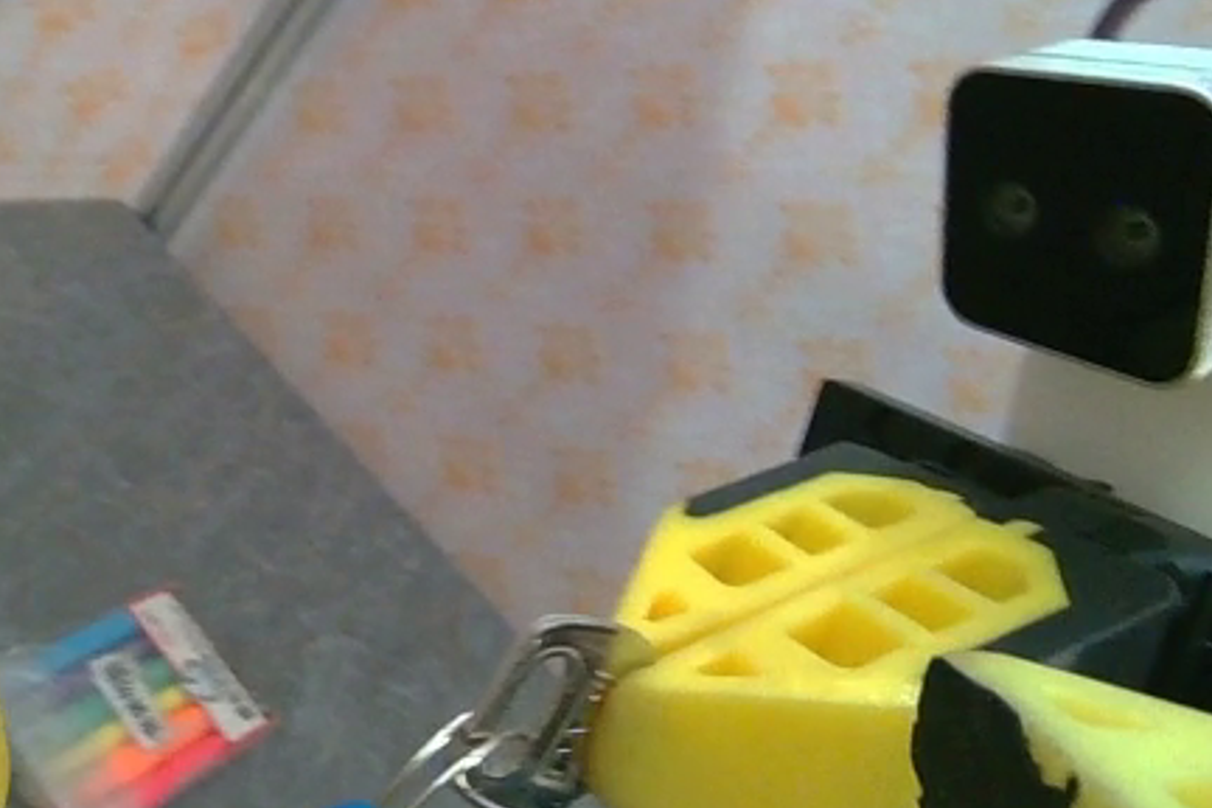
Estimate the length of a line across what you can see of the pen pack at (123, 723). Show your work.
Actual size ≈ 8.9 cm
Edge pixels: (65, 636), (172, 797)
Size in pixels = sqrt((172 - 65)^2 + (797 - 636)^2) = 193 px
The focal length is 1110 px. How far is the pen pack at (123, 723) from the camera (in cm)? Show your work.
Distance = focal length * actual size / size in pixels = 1110 * 8.9 / 193 = 51.2 cm
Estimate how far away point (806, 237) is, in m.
0.75
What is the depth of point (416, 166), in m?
0.86
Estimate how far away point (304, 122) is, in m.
0.90
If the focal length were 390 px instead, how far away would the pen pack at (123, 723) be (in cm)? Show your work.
Distance = focal length * actual size / size in pixels = 390 * 8.9 / 193 = 18.0 cm
